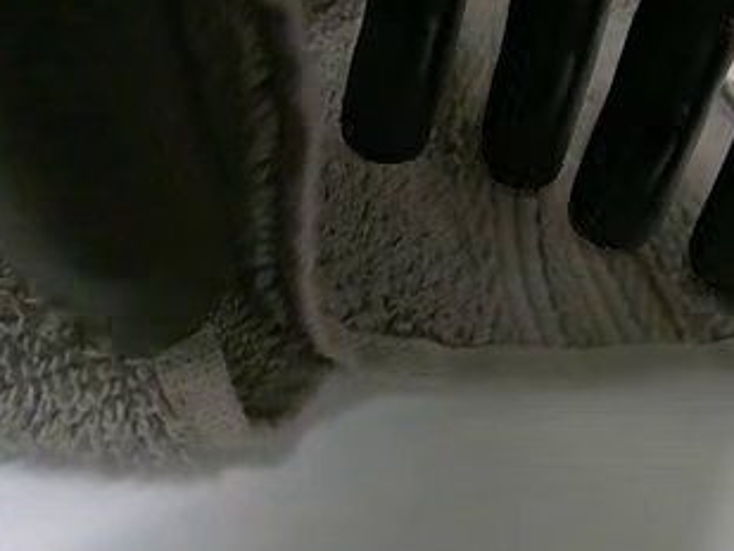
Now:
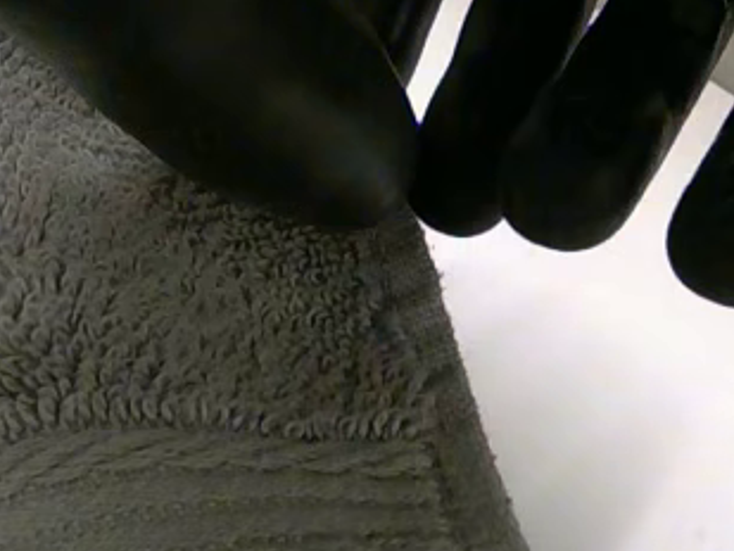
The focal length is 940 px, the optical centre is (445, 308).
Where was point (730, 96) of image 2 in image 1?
out of view
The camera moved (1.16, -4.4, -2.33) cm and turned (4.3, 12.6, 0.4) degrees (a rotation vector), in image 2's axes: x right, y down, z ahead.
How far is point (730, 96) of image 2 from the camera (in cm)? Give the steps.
In image 1: out of view, so can't triangulate
Estimated depth ~ 61.6 cm
